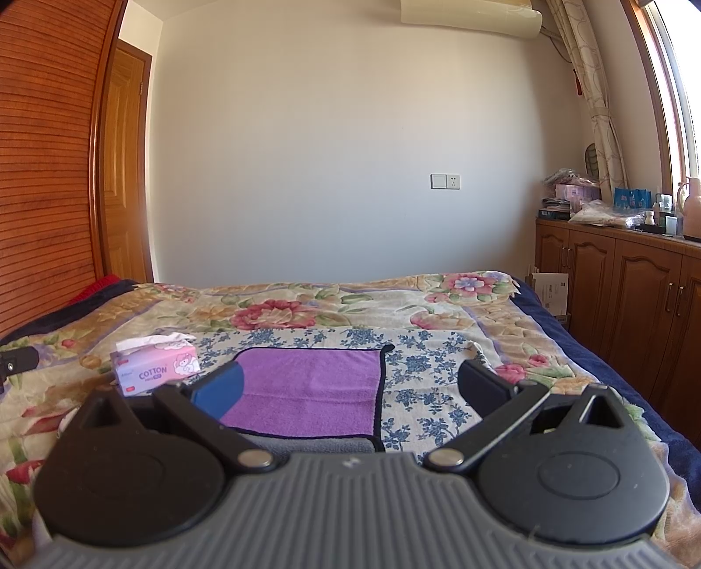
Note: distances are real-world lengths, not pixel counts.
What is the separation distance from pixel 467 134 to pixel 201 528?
1.978m

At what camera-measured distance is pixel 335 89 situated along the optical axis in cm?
163.1

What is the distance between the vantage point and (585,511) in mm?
33

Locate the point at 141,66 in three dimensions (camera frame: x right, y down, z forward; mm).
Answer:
(-1464, -1525, 1493)

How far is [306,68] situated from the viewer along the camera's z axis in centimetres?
160.2

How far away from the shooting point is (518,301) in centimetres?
89.5

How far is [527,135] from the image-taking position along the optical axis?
160.7 centimetres

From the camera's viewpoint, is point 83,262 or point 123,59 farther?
point 123,59

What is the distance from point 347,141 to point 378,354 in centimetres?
147.0

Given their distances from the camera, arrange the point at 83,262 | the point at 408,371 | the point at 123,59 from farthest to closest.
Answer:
the point at 123,59, the point at 83,262, the point at 408,371

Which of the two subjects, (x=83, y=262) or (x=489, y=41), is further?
(x=489, y=41)

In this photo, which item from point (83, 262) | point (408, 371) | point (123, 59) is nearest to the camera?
point (408, 371)

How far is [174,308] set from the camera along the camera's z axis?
94.8 cm

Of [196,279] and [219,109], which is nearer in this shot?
[219,109]

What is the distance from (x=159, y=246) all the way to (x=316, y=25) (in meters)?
1.784

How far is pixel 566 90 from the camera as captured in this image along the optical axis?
4.854 feet

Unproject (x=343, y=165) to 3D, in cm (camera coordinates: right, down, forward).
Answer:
(-5.0, -68.6, 174.7)

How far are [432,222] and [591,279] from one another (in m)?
0.937

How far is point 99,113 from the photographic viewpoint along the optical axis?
804 mm

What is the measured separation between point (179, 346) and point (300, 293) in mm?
600

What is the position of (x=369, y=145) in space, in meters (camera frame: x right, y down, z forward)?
(0.093, -0.798, 1.710)

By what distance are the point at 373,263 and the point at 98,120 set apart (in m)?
1.583

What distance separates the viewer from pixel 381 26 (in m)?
1.494
